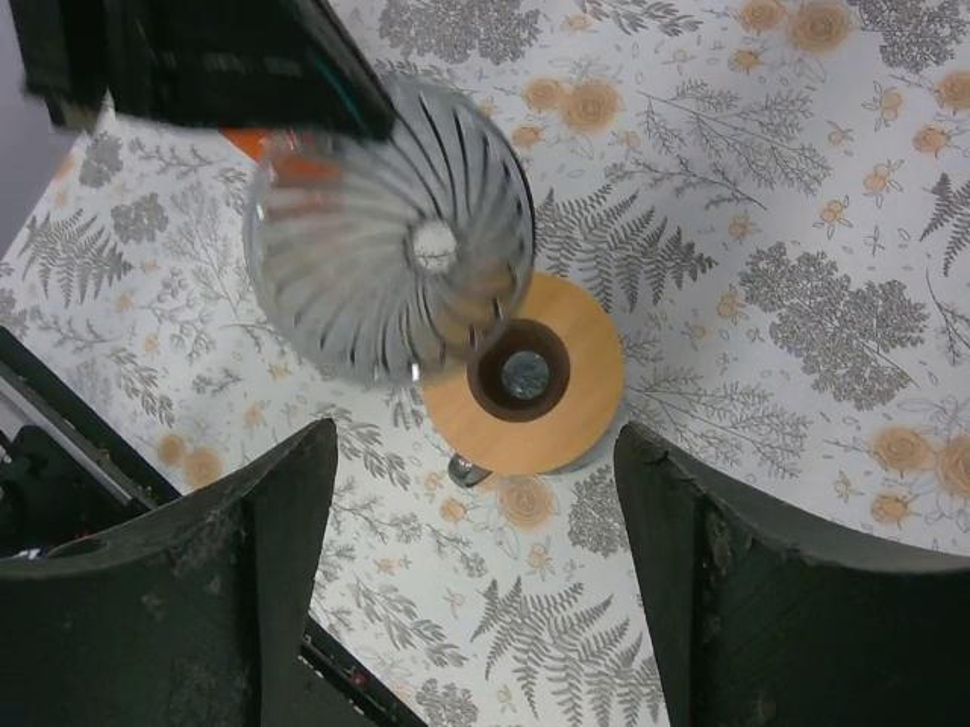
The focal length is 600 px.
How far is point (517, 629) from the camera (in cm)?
43.0
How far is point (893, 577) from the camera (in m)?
0.050
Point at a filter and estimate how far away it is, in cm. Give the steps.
Position in the image: (391, 249)
Endpoints: (260, 299), (525, 180)
Apparent span = sqrt((525 - 260)^2 + (299 - 180)^2) = 290 px
Physical span ≈ 11.2 cm
Distance = focal length * physical span / apparent span = 600 * 11.2 / 290 = 23.2 cm
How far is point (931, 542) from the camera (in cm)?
36.9
